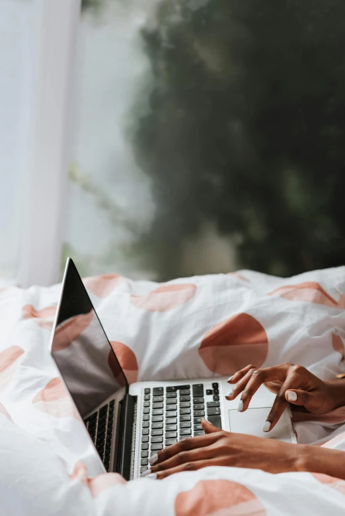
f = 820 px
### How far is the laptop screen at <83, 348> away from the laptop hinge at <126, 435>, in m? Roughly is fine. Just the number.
0.14

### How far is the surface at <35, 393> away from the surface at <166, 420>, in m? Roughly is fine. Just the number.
0.19

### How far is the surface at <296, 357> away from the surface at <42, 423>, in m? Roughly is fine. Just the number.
0.41

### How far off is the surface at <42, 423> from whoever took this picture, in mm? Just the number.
1076

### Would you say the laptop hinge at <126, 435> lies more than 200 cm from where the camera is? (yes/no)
No.

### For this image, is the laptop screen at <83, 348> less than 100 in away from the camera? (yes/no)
Yes.

